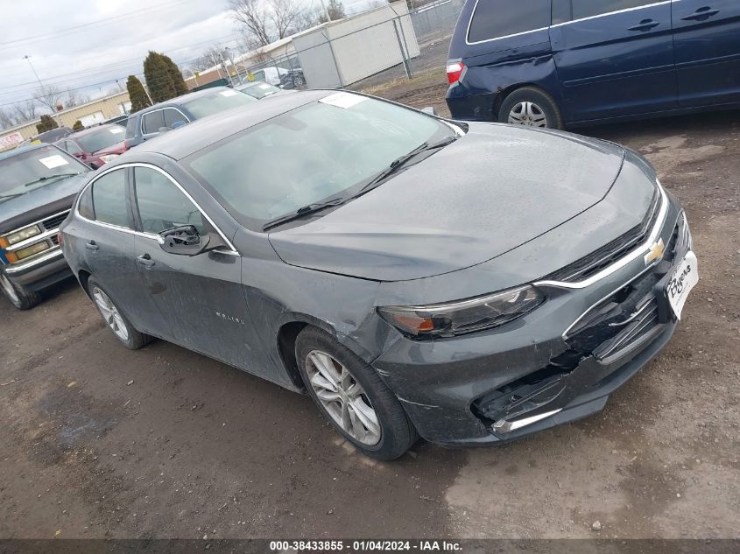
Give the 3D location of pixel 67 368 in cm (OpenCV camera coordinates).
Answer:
(-281, 85, 542)

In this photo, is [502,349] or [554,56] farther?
[554,56]

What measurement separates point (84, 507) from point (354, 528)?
1798 mm

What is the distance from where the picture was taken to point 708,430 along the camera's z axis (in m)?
2.58

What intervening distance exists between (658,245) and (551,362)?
0.79 meters

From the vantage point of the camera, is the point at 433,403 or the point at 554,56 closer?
the point at 433,403

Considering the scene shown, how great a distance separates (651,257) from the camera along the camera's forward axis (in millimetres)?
2561

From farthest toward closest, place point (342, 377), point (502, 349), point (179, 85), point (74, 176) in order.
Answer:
point (179, 85), point (74, 176), point (342, 377), point (502, 349)

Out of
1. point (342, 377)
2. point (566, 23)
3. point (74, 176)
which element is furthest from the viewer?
point (74, 176)

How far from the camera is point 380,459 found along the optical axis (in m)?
2.95

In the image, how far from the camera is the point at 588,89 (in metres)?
5.97

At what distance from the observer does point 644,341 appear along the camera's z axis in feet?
8.27

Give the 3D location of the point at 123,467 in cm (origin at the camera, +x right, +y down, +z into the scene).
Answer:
(-157, 121, 370)

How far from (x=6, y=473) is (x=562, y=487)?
3.74 metres

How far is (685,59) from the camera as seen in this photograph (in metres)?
5.29

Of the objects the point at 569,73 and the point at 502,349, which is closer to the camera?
the point at 502,349

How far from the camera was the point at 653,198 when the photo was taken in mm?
2861

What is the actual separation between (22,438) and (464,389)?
3791mm

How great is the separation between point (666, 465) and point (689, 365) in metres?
0.71

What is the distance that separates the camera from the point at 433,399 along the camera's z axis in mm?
2463

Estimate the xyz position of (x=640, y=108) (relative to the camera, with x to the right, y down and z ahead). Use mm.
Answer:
(2665, -1664, 5746)

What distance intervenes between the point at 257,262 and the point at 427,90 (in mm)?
11994

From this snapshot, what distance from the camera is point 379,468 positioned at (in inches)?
117
